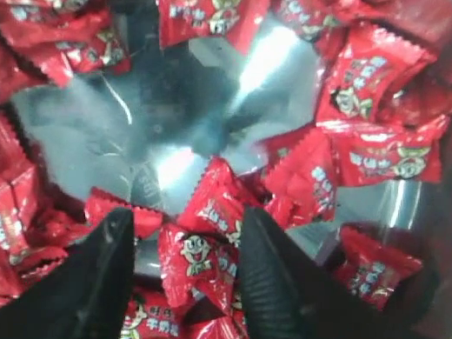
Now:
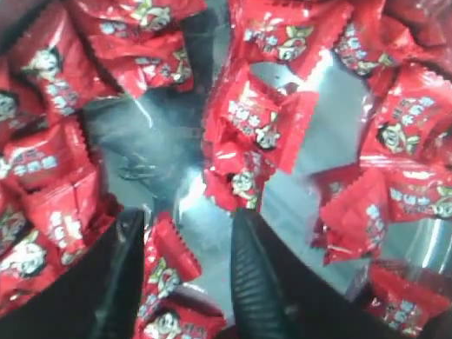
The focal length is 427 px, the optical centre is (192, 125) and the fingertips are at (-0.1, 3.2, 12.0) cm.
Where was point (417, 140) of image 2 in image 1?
[371, 103]
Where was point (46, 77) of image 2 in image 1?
out of view
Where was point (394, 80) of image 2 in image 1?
[344, 41]
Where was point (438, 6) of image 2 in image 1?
out of view
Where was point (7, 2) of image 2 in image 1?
out of view
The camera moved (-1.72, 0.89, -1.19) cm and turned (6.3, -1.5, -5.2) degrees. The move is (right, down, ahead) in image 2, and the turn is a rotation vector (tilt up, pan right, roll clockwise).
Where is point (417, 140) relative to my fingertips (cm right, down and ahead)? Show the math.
In image 1: (371, 103)
Lens distortion: small
With the camera's turn undone = (371, 103) rotated by (-6.3, 1.5, 5.2) degrees = (384, 167)
Shift in x = 384 - 417 = -33 px
Pixels from centre = 384 - 192 = 192 px
Depth = (focal length * move right - pixels from centre * move ahead) / shift = (427 * (-1.72) - 192 * (-1.19)) / (-33) = (-734.44 - (-228.48)) / (-33) = -505.96 / (-33) = 15.3 cm
Right of the camera = (x - centre x) * depth / focal length = (417 - 192) * 15.3 / 427 = 8.1 cm
Down from the camera = (y - centre y) * depth / focal length = (140 - 125) * 15.3 / 427 = 0.5 cm
From the fingertips = (right, down, depth) - fingertips = (8.1, 0.5, 15.3) - (-0.1, 3.2, 12.0) = (8.2, -2.7, 3.3) cm
Between the fingers? no
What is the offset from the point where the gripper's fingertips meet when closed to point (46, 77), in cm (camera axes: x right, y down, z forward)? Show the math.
In image 1: out of view, so can't triangulate
Depth by eye ≈ 14.6 cm
Right of the camera = (x - centre x) * depth / focal length = (46 - 192) * 14.6 / 427 = -5.0 cm
Down from the camera = (y - centre y) * depth / focal length = (77 - 125) * 14.6 / 427 = -1.6 cm
From the fingertips = (right, down, depth) - fingertips = (-5.0, -1.6, 14.6) - (-0.1, 3.2, 12.0) = (-4.9, -4.8, 2.6) cm
Between the fingers? no
